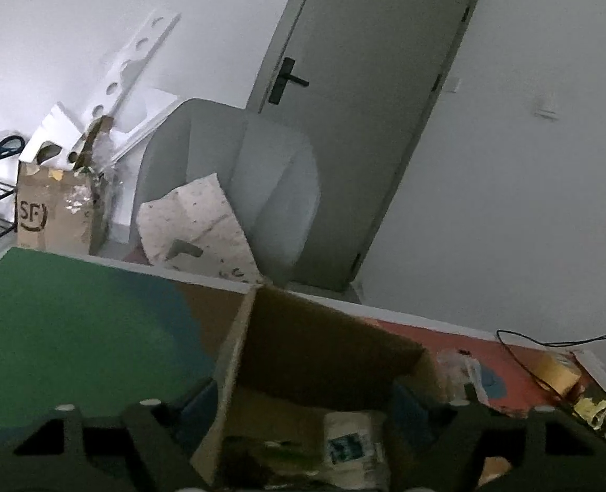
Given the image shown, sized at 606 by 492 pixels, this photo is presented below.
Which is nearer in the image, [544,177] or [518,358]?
[518,358]

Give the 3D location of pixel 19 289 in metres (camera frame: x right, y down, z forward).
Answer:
(-0.297, 0.036, 0.331)

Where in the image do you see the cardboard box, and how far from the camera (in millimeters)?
(326,355), 318 millimeters

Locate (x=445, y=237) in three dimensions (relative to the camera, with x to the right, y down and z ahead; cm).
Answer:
(61.3, -4.6, 161.8)

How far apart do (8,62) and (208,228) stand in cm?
154.6

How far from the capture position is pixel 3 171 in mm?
1498

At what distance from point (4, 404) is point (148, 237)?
2.326 feet

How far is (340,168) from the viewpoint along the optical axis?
202.6 centimetres

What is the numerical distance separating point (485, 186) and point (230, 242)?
103.7 centimetres

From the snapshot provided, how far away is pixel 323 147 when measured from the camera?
77.07 inches

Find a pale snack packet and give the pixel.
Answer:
(353, 452)

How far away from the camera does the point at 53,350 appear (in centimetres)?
28.6

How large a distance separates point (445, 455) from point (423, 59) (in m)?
2.13

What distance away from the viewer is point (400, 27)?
1.74 metres

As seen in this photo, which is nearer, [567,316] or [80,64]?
[567,316]

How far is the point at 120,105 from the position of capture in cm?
159.3

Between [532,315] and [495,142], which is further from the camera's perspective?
[495,142]

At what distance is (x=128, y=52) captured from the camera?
1.49m

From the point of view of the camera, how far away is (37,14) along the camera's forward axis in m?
1.31
